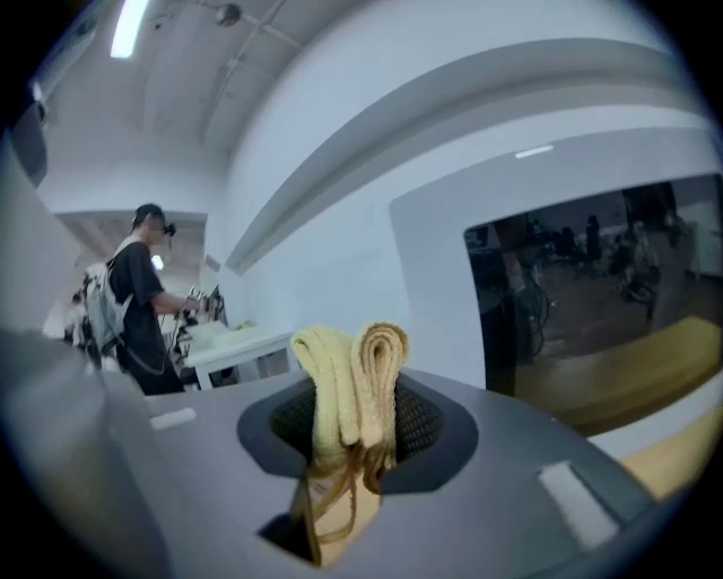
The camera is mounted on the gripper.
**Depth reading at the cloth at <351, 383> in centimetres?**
~7.4 centimeters.

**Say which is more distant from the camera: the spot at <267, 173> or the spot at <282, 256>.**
The spot at <282, 256>.

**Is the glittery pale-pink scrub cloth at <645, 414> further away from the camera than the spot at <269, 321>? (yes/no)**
Not visible.

